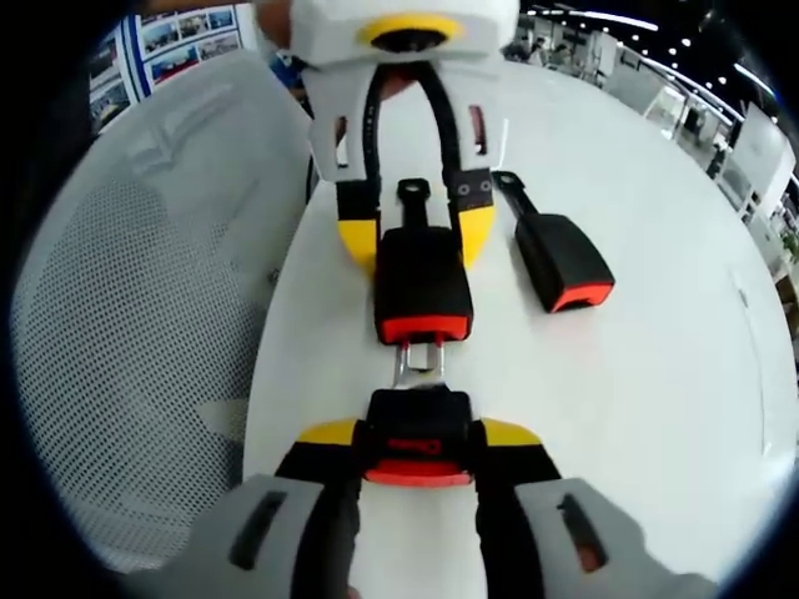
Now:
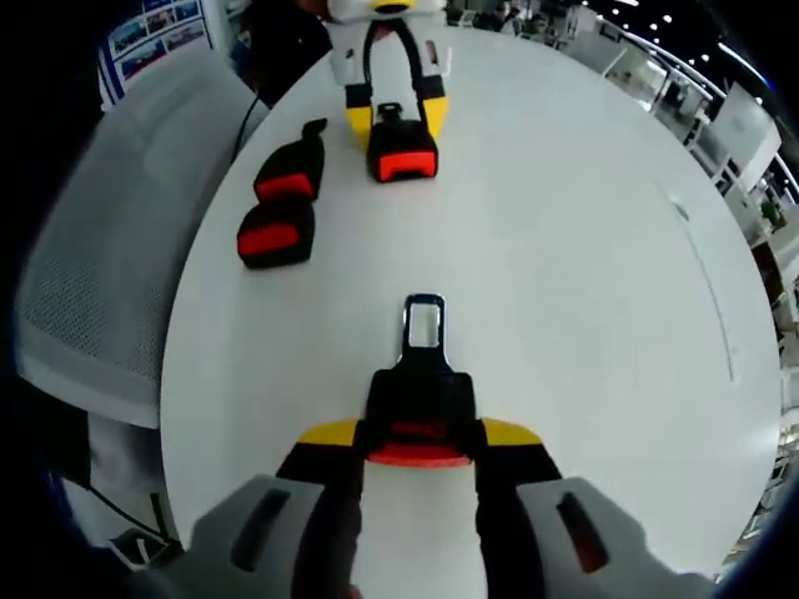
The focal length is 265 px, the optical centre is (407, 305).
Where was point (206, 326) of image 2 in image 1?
hidden
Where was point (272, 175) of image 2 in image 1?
[411, 299]
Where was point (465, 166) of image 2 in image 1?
hidden
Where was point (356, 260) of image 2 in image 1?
hidden
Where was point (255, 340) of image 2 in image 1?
[404, 529]
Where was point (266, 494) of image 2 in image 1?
on the gripper
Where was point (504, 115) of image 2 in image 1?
[615, 198]
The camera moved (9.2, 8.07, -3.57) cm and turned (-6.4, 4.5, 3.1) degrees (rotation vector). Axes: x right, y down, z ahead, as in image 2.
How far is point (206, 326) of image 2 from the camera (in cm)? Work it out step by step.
Same point in image 1: hidden, so can't triangulate
Estimated depth ≈ 15.0 cm
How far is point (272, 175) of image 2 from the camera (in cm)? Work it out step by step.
Same point in image 1: (411, 299)
Lens distortion: too large to triangulate
Estimated depth ≈ 16.2 cm
